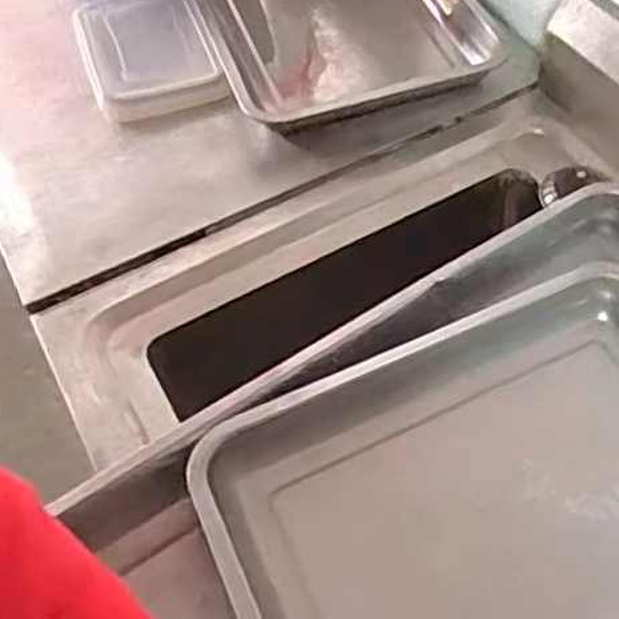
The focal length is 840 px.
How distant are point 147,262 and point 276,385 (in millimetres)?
196

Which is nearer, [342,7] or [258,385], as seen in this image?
[258,385]

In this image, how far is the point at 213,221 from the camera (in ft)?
2.583

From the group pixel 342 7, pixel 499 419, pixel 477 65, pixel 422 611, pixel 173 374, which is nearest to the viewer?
pixel 422 611

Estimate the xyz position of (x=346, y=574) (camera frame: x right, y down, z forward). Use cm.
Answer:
(2.7, 17.9, 60.4)

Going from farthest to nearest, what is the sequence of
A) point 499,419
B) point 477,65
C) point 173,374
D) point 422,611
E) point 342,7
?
point 342,7, point 477,65, point 173,374, point 499,419, point 422,611

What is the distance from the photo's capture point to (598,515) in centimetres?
60.3

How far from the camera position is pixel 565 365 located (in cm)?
67.1

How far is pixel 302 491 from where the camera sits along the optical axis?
0.629 m

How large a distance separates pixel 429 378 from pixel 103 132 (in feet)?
1.405

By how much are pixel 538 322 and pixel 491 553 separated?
188 millimetres

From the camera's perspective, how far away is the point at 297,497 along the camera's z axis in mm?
626

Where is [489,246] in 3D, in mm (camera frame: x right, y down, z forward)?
(155, -54, 718)

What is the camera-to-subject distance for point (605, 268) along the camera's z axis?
26.90 inches

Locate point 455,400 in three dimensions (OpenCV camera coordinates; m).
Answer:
(0.114, 0.069, 0.662)

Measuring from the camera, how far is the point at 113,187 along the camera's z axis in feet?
2.655

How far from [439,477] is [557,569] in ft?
0.328

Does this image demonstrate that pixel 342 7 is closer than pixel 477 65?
No

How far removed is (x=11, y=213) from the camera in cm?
79.6

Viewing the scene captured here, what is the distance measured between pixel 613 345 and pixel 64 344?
0.449 meters

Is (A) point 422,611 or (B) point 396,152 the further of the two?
(B) point 396,152

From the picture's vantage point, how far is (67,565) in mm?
396

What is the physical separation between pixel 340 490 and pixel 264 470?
57 mm
